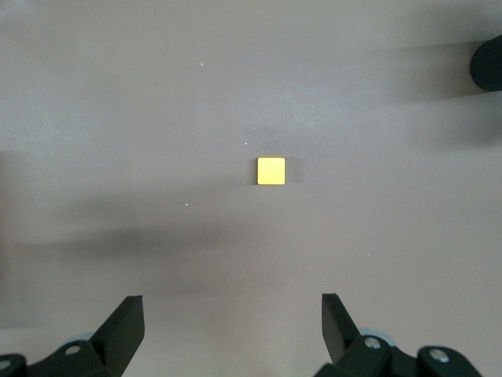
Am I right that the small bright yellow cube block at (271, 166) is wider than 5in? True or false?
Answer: false
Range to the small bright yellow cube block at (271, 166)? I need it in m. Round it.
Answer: 0.56m
